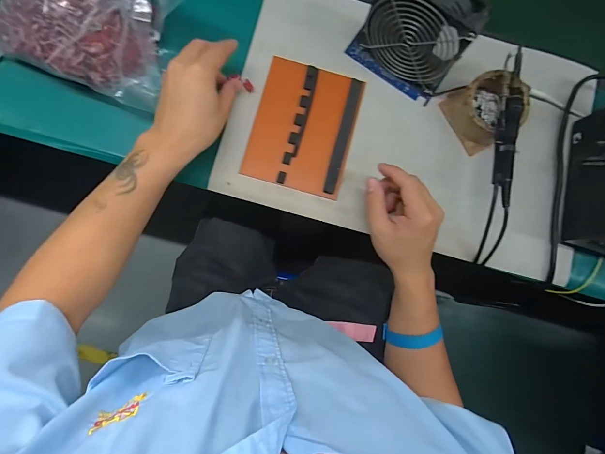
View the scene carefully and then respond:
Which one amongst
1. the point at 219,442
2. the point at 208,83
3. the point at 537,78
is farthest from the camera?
the point at 537,78

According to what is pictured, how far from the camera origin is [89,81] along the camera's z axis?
1.239 ft

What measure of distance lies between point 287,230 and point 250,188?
2.240 feet

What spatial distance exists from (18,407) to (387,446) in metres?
0.267

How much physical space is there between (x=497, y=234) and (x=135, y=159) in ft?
1.376

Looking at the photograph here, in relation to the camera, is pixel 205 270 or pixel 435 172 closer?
pixel 435 172

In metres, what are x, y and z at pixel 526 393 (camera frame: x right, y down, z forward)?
(0.577, 0.428, 0.827)

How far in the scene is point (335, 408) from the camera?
27.8 centimetres

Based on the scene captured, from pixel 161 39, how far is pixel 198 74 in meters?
0.142

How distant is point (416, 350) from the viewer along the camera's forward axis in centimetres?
41.4

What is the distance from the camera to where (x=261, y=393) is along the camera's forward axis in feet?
0.892

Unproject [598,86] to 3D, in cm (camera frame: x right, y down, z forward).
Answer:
(42.7, -20.3, 46.3)

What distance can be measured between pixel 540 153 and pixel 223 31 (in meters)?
0.476

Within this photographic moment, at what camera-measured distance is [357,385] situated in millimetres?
321

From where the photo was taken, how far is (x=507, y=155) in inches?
15.02

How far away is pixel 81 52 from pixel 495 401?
1.162 metres

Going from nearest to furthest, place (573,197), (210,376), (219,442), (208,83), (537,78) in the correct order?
1. (219,442)
2. (210,376)
3. (208,83)
4. (573,197)
5. (537,78)

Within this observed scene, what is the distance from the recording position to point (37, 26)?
353 millimetres

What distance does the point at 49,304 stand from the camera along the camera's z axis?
0.301 metres

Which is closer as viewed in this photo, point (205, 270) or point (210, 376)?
point (210, 376)

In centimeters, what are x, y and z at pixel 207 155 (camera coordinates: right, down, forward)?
(-12.3, -9.3, 41.6)

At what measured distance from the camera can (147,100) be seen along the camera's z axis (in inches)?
14.83

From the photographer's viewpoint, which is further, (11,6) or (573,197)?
(573,197)
